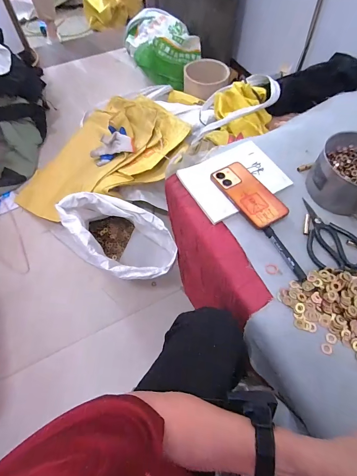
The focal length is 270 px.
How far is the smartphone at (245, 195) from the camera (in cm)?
56.2
